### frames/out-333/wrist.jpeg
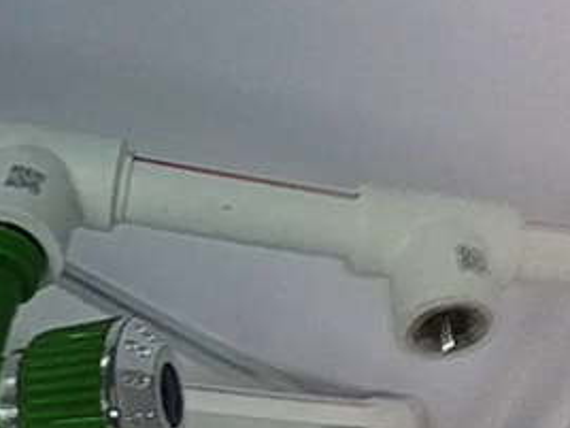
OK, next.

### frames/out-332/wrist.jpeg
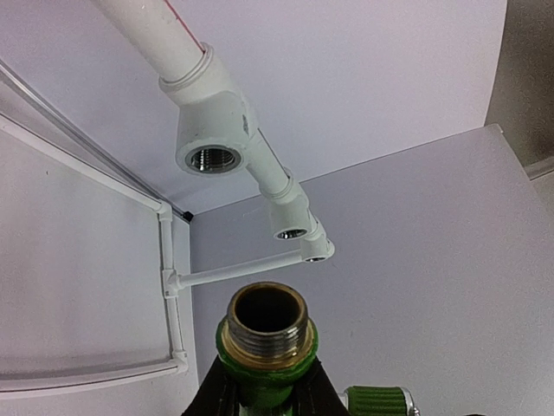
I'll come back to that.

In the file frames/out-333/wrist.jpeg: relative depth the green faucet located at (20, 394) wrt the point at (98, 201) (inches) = -3.0
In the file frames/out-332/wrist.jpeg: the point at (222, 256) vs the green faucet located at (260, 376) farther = point at (222, 256)
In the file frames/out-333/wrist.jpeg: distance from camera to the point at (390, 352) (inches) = 25.6
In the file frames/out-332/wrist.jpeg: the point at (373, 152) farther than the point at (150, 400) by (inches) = 11.3
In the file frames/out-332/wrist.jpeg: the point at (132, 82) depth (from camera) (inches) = 18.4
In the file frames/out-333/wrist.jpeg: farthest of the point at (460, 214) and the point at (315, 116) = point at (315, 116)
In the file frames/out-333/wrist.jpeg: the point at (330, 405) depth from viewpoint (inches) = 25.6
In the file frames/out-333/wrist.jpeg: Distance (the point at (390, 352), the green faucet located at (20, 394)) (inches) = 20.6
